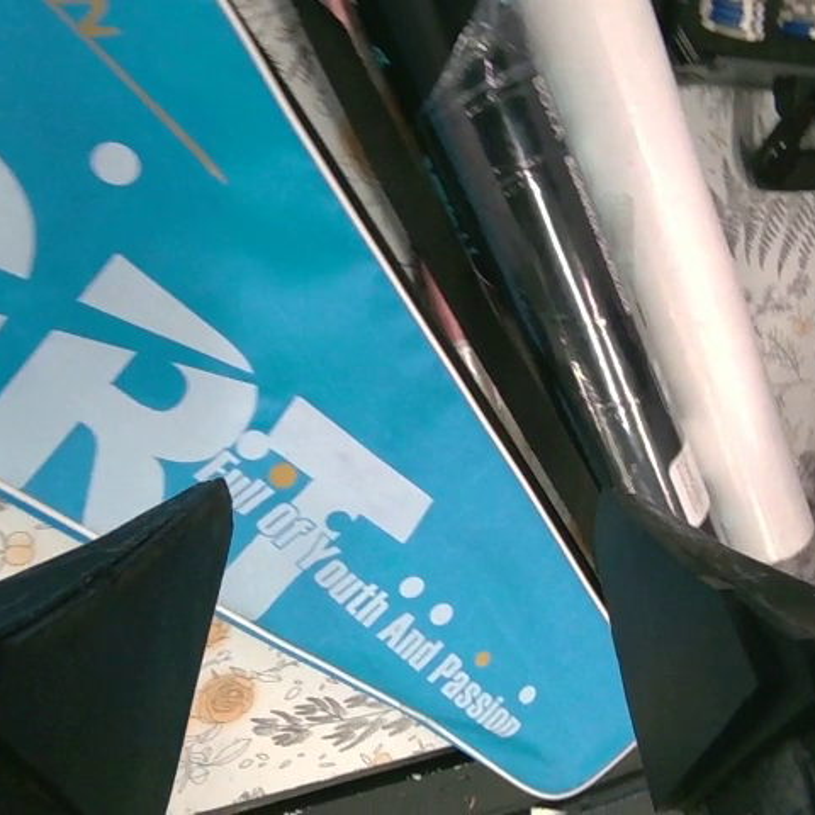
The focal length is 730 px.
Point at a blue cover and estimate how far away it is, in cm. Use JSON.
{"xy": [31, 238], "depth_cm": 26.2}
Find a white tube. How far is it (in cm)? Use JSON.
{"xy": [596, 41], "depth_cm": 31.7}
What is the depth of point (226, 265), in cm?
28.9
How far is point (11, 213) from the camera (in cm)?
25.8
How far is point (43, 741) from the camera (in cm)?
7.7
